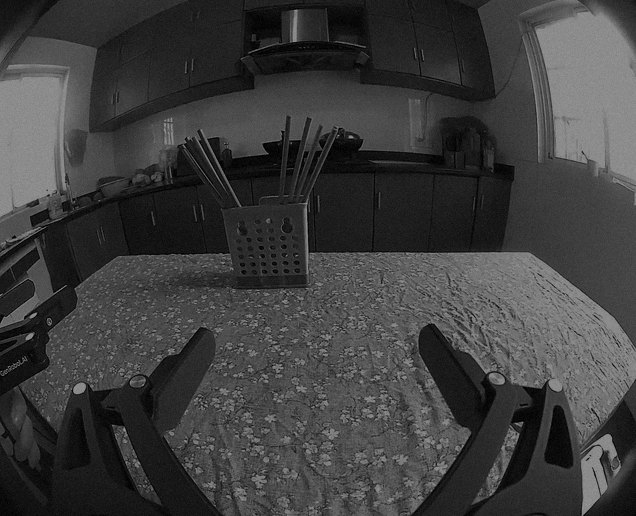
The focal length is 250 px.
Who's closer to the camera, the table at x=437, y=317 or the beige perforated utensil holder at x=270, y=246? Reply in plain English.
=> Of the table at x=437, y=317 and the beige perforated utensil holder at x=270, y=246, the one in front from the camera's view is the table.
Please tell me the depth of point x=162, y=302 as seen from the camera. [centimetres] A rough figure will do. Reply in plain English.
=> Point x=162, y=302 sits 36 cm from the camera.
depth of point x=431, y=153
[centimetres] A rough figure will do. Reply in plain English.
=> From the lens, point x=431, y=153 is about 188 cm away.
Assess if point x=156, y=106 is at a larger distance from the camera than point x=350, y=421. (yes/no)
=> Yes.
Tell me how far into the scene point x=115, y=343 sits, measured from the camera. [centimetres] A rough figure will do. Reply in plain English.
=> The estimated depth of point x=115, y=343 from the camera is 26 cm.
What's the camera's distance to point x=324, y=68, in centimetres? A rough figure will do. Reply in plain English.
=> Looking through the camera, point x=324, y=68 is about 155 cm away.
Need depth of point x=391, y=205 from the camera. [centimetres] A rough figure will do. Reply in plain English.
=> Measured from the camera, point x=391, y=205 is 150 cm away.
